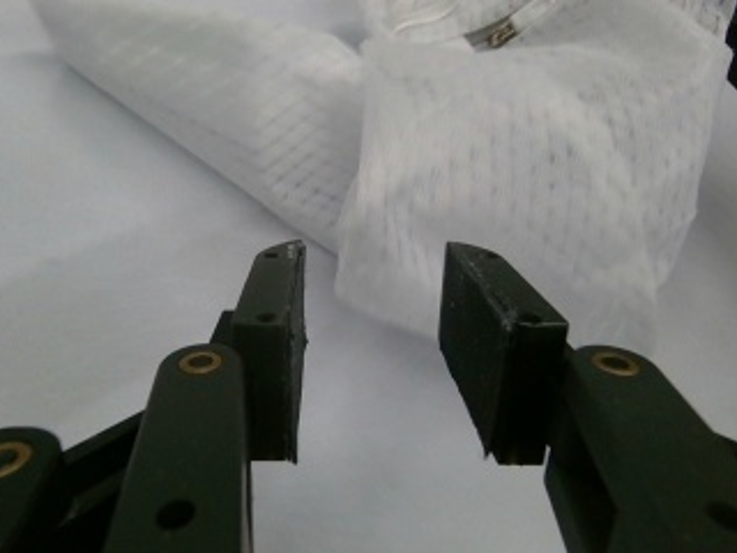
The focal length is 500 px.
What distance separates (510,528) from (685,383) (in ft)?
0.460

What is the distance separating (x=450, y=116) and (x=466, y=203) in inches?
1.07

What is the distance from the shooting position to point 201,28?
6.41 inches

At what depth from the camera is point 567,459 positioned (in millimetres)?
72

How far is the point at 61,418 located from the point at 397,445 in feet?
0.347

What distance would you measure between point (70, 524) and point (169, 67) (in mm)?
151

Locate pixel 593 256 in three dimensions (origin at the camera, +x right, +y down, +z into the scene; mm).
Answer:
(73, -6, 170)

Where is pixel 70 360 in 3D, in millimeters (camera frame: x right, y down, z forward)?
(-85, 24, 134)

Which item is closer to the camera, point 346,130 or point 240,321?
point 240,321

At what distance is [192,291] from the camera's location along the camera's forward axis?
0.161 metres

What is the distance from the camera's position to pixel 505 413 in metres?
0.077

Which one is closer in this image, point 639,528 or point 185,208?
point 639,528

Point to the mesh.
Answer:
(530, 173)

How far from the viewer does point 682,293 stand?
0.296 metres

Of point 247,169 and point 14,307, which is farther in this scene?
point 247,169

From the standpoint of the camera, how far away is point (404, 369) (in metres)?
0.189

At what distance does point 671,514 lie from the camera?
0.049m

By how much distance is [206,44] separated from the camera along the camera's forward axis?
164mm
